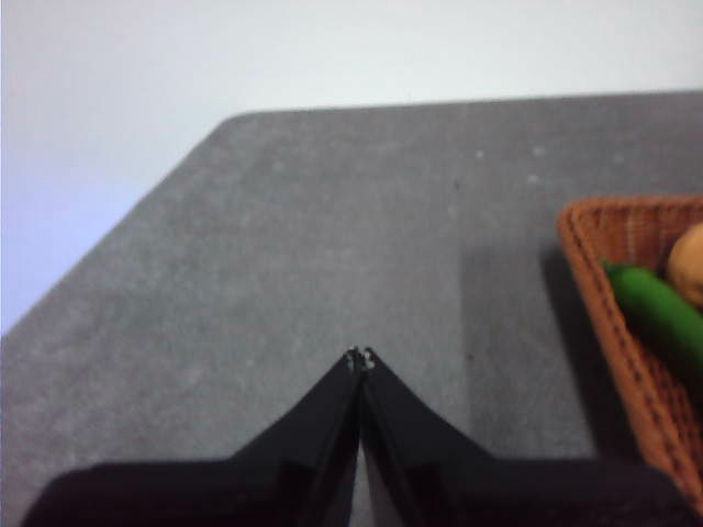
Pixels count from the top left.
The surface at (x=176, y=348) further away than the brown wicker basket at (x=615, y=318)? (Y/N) Y
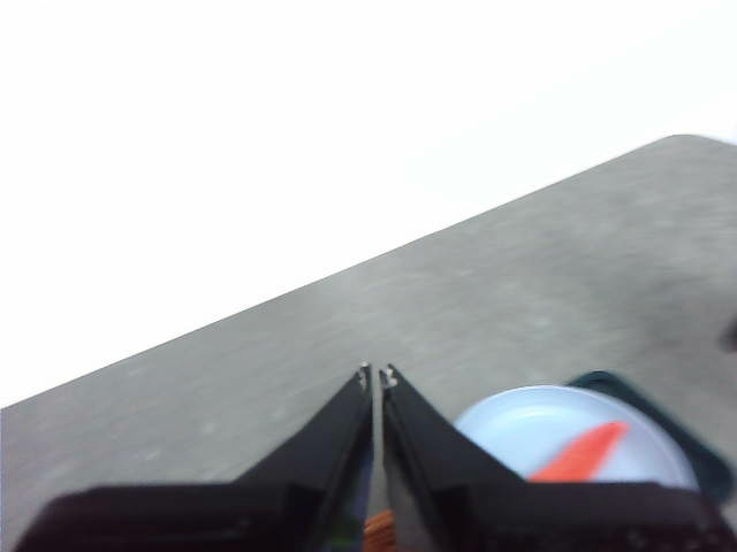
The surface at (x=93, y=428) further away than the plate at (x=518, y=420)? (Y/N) Y
